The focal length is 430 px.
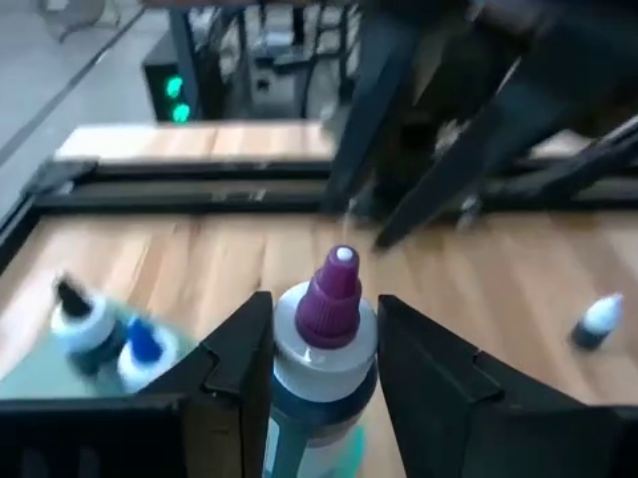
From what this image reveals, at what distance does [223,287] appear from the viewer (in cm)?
36.3

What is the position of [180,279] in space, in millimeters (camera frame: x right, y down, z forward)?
(-122, 35, 369)

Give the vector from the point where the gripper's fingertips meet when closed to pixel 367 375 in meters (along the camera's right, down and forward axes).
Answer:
(0.008, 0.013, -0.004)

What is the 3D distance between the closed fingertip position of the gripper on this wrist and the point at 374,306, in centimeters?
24.5

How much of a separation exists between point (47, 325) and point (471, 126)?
344mm

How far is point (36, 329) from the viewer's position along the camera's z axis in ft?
1.062

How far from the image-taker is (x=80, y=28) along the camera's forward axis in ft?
12.529

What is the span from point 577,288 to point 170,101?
6.147ft

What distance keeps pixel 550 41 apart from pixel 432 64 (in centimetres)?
4.5

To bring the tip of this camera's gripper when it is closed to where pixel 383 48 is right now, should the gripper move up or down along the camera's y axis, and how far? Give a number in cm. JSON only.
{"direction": "up", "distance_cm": 7.4}

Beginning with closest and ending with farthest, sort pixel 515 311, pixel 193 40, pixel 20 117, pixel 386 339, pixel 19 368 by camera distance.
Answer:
pixel 386 339 → pixel 19 368 → pixel 515 311 → pixel 193 40 → pixel 20 117

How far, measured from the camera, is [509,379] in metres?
0.067

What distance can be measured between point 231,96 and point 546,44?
7.395 ft

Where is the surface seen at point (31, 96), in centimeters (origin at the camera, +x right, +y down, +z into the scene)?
(-195.5, -97.1, 280.1)

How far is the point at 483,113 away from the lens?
11.8 centimetres

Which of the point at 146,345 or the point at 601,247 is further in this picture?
the point at 601,247

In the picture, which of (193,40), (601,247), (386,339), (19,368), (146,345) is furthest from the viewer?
(193,40)

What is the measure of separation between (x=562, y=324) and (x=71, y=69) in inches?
146.59

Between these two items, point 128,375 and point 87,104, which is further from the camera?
point 87,104

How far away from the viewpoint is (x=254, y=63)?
8.243 feet

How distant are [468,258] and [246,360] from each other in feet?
1.160

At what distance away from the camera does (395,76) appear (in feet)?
0.405

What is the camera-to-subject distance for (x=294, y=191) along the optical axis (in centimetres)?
44.0

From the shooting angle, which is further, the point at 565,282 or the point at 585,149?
the point at 585,149

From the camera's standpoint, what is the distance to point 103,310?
0.707 ft

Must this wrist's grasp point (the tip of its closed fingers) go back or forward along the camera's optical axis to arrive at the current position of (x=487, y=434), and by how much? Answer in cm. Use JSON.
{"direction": "back", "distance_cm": 5.1}

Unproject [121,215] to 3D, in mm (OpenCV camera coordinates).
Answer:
(-205, -24, 435)
